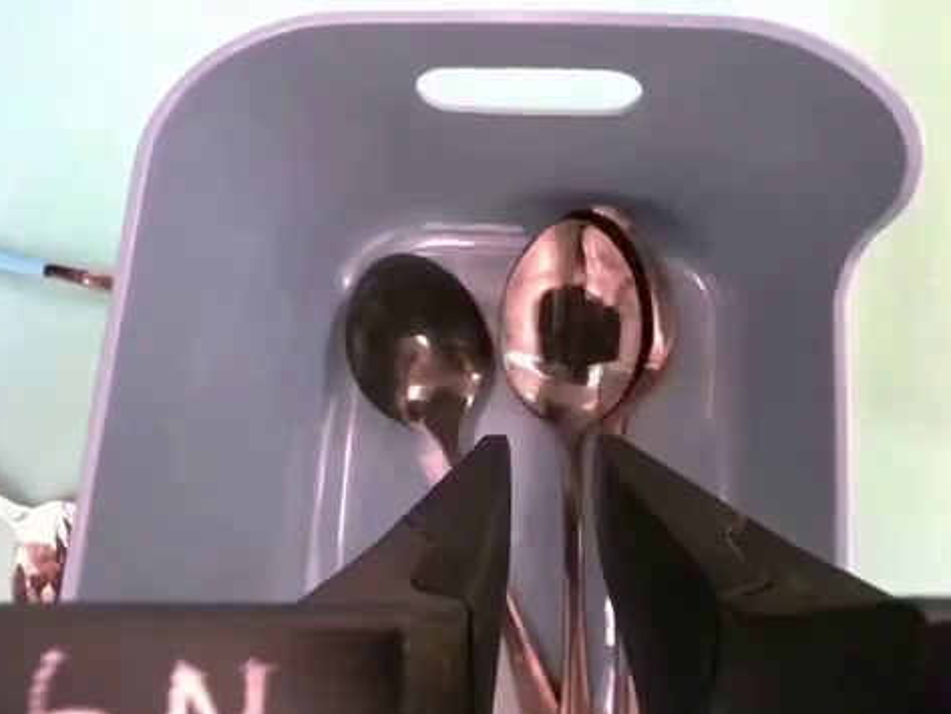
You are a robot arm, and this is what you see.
[request] Check whether the dark metal spoon near (580,346) sits less than 3 centimetres away from the jaw tips. Reply YES or NO.
[reply] NO
[request] Are the gripper fingertips closer than 5 centimetres to the grey-blue bin near (785,363)? Reply YES or NO.
[reply] NO
